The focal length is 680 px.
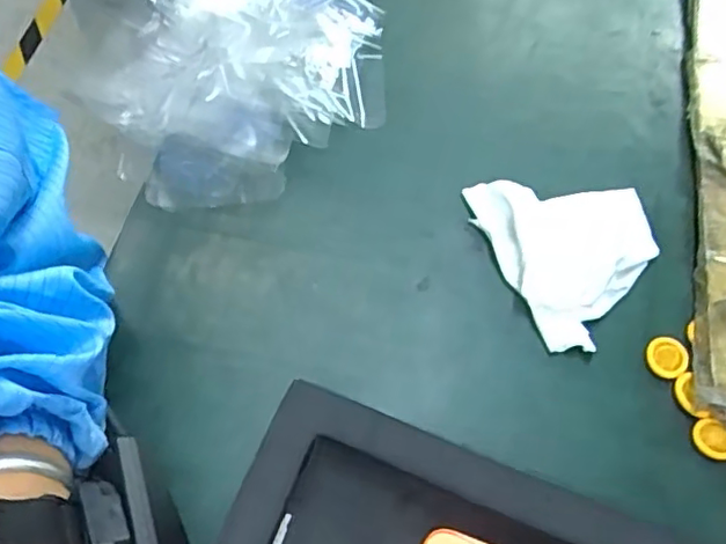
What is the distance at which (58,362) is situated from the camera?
0.258m

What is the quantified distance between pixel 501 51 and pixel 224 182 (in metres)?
0.208

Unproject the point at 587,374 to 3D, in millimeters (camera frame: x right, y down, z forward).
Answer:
(112, 51, 341)

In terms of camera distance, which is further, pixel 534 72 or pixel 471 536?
pixel 534 72

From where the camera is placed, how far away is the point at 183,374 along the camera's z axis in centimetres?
33.7

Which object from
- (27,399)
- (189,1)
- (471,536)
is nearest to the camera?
(27,399)

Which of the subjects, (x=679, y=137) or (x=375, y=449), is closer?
(x=375, y=449)

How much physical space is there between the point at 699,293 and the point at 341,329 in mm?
190

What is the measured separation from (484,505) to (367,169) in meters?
0.193

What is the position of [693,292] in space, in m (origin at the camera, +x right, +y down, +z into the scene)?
(0.174, 0.011, 0.365)

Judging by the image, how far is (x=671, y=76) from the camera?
1.451 feet

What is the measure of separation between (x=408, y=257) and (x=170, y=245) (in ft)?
0.420

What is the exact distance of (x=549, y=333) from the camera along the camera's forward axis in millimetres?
345

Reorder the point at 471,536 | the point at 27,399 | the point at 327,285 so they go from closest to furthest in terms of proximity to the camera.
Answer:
the point at 27,399, the point at 471,536, the point at 327,285

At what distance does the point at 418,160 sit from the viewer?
397 millimetres

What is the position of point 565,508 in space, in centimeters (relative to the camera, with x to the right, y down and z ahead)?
(8.4, 9.8, 28.3)

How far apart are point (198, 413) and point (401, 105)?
0.717 ft

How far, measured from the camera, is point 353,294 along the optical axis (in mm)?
354

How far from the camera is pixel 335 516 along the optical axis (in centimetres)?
28.8

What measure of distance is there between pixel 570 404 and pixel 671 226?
5.01 inches

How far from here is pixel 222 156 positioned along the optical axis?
0.383m

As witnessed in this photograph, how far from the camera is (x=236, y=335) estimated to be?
34.5 cm
